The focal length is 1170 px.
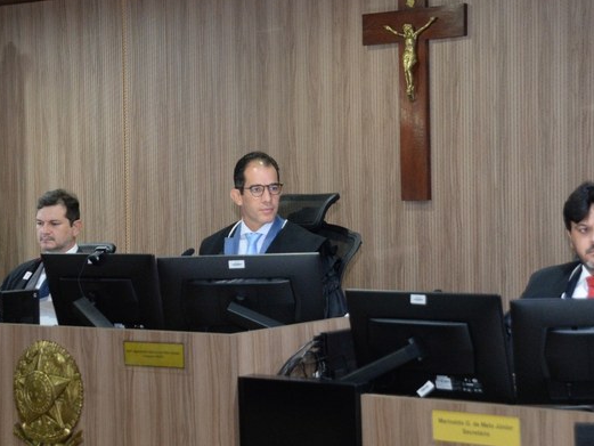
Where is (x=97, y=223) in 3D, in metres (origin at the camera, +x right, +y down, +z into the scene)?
(-1.20, 0.00, 7.02)

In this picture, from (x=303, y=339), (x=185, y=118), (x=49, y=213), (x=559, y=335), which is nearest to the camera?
(x=559, y=335)

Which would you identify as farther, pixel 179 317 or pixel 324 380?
pixel 179 317

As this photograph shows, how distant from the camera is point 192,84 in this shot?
21.8 ft

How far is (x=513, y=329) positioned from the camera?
2.97 m

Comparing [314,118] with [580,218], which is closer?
[580,218]

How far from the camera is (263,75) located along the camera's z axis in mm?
6377

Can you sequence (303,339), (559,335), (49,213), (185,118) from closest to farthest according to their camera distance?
(559,335)
(303,339)
(49,213)
(185,118)

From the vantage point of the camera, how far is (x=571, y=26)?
214 inches

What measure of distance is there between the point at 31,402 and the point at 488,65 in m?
2.91

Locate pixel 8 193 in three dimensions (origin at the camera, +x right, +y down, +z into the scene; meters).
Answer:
(-1.82, -0.19, 7.38)

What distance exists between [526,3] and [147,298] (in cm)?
264

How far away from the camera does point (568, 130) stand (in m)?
5.45

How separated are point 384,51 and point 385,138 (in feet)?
1.44

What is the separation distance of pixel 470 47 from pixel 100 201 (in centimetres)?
251

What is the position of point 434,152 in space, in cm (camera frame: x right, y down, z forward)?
(68, -35, 582)

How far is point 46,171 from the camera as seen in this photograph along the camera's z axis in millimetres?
7209

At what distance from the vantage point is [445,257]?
5823 mm

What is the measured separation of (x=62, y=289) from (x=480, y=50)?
8.41 ft

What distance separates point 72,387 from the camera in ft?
12.2

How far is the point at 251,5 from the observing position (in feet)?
21.1

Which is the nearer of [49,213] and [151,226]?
[49,213]

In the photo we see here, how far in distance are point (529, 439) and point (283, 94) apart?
12.6ft
